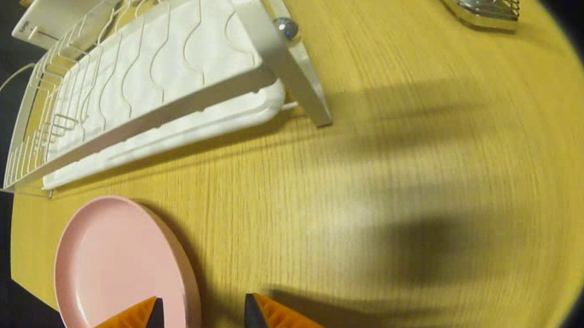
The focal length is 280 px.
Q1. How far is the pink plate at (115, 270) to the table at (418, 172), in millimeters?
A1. 269 mm

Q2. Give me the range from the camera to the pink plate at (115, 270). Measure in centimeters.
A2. 20.7 cm

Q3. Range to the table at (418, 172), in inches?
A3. 6.2 in

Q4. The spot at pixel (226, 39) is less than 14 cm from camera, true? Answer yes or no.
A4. no

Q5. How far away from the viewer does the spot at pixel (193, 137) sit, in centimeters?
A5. 19.7 cm

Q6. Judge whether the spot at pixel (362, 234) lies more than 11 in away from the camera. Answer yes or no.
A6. no

